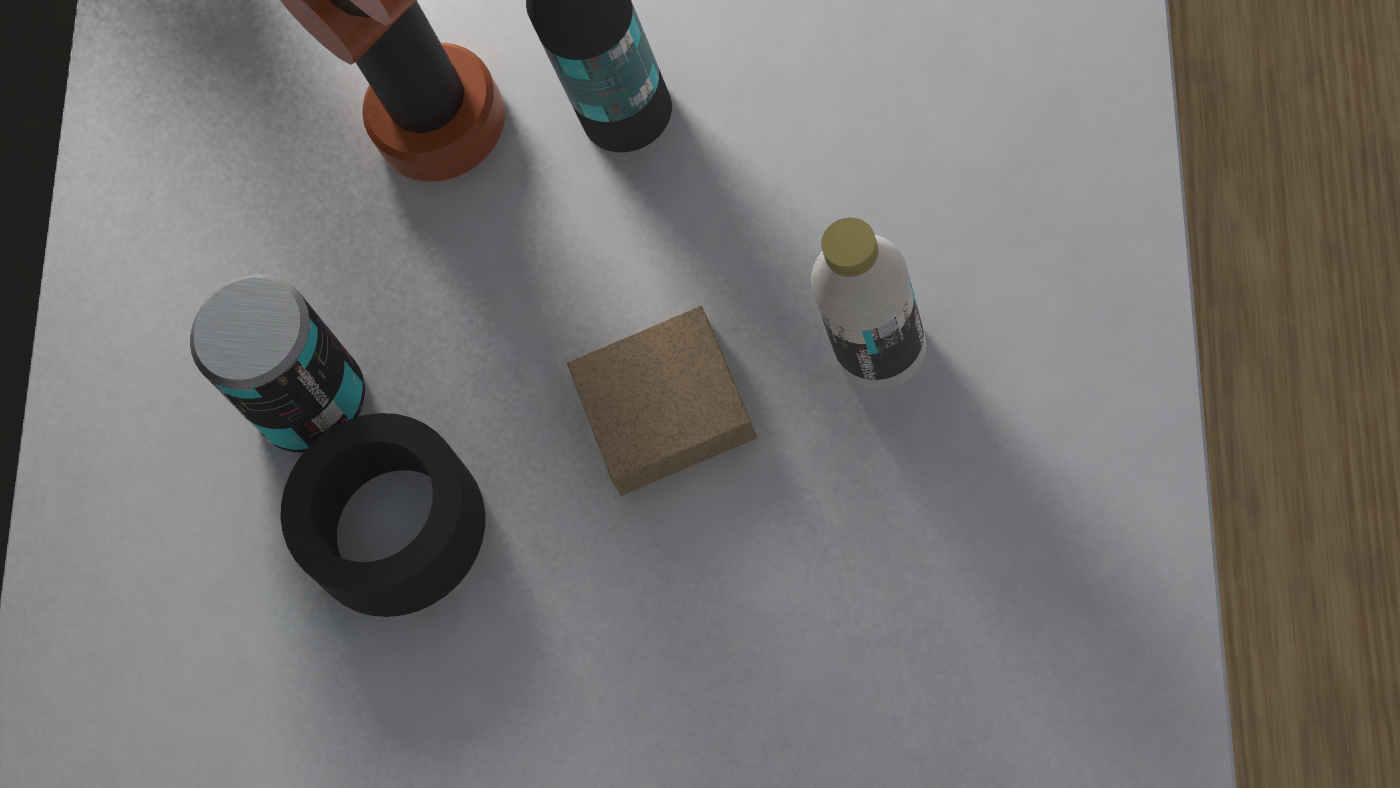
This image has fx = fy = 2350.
Measured in 3D, the distance from the bottle at (868, 306) to the box at (661, 401) is 0.5 feet.
From the camera, the spot at pixel (150, 225) is more distant than the bottle at (868, 306) by 0.8 feet.
The can at (276, 361) lies at roughly 4.5 feet from the camera.
The box at (661, 401) is at a depth of 4.6 feet.
The estimated distance from the can at (276, 361) to the spot at pixel (150, 225) is 0.8 feet.
From where the picture was taken, the spot at pixel (580, 57) is about 4.6 feet away.
The direct distance between the spot at pixel (1106, 232) and the spot at pixel (718, 413) works out to 0.9 feet.
The spot at pixel (1106, 232) is at a depth of 4.6 feet.
